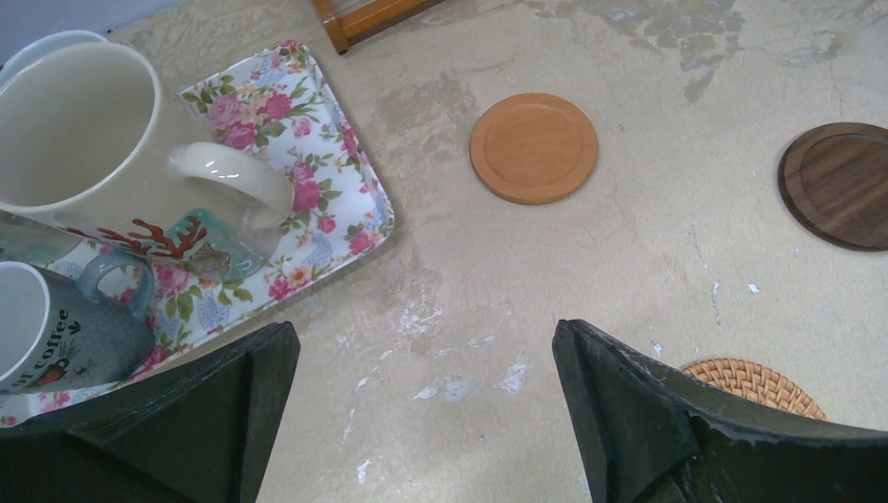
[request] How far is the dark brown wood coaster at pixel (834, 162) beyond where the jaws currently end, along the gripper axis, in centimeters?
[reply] 15.7 cm
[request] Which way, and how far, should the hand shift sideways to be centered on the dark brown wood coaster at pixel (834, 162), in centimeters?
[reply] Right: 25.6 cm
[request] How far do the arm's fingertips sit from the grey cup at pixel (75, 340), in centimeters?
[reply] 22.1 cm
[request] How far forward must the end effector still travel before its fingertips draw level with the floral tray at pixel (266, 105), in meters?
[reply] 0.260 m
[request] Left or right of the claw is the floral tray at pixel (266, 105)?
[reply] Left
